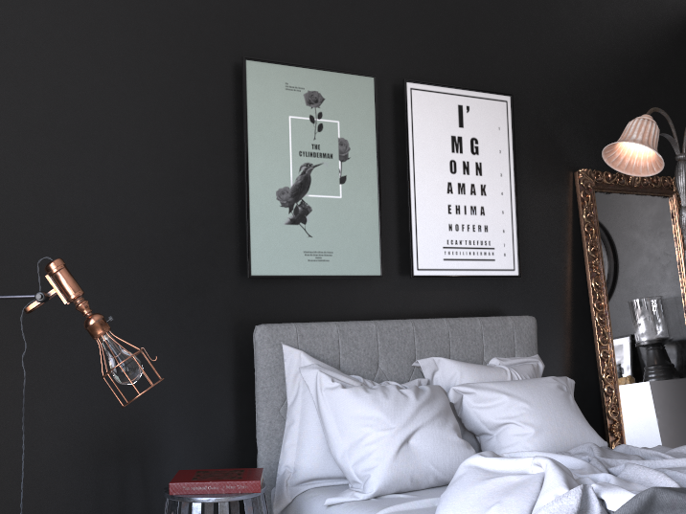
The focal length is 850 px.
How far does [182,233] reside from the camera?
391 centimetres

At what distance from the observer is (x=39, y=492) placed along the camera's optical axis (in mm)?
3475

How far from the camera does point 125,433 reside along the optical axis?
12.1 feet

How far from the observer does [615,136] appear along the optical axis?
18.4 feet

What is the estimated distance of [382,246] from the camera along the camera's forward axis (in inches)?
176

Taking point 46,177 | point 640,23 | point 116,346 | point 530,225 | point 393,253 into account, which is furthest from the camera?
point 640,23

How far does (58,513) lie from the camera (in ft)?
11.5

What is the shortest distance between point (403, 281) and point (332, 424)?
1140 millimetres

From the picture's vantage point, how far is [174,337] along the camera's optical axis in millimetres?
3853

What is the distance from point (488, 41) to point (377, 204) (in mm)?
1326

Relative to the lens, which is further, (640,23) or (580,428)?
(640,23)

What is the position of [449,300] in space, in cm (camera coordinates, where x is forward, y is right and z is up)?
(475, 59, -24)

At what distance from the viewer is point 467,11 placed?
4.98 metres

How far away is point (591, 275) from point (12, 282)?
3.39 metres

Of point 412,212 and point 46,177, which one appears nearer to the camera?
point 46,177

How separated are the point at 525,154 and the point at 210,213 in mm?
2104

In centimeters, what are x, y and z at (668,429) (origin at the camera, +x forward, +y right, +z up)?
(541, 201, -107)

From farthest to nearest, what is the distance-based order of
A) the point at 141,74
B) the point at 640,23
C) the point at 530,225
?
the point at 640,23, the point at 530,225, the point at 141,74

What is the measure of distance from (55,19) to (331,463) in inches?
90.6

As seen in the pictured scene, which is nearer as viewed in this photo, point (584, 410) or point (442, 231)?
point (442, 231)

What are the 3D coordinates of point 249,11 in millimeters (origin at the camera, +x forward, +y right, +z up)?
(4194, -464, 1216)

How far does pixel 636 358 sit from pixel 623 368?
0.14 m

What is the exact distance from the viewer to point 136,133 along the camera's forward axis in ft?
12.6
